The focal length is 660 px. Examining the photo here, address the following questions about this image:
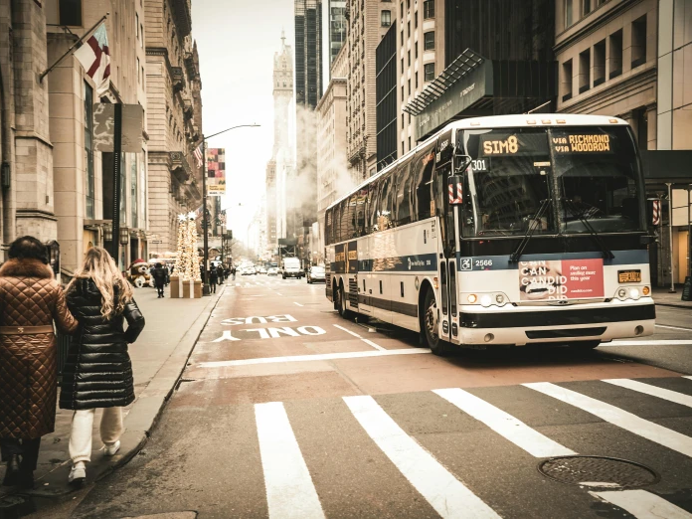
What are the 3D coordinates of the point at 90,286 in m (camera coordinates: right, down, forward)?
(-1.96, 0.21, 5.04)

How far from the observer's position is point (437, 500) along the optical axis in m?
4.45

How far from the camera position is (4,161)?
2114 cm

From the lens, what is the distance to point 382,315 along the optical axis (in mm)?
14915

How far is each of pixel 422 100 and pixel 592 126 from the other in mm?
47696

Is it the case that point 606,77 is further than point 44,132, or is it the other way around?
point 606,77

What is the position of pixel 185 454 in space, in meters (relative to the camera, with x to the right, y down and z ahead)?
(-1.42, 1.73, 5.82)

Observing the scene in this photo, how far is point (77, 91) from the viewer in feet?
88.7

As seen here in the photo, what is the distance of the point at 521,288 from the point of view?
9302 millimetres

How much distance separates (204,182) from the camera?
37366 millimetres

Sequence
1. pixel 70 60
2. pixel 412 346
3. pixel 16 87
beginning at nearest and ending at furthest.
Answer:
1. pixel 412 346
2. pixel 16 87
3. pixel 70 60

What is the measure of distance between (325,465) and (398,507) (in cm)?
111

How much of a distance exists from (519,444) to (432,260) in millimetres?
5214

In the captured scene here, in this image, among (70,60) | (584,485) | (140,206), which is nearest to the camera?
(584,485)

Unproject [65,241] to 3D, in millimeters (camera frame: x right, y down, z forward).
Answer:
(-11889, -777, 27751)

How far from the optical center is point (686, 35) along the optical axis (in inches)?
1132

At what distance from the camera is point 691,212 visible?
2914cm

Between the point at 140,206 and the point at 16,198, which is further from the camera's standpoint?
the point at 140,206

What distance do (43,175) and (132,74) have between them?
842 inches

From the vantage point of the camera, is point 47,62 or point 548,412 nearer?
point 548,412

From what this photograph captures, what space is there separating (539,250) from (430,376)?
2333 millimetres

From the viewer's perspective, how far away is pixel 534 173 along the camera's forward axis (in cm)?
944

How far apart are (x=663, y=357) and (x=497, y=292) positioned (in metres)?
3.09
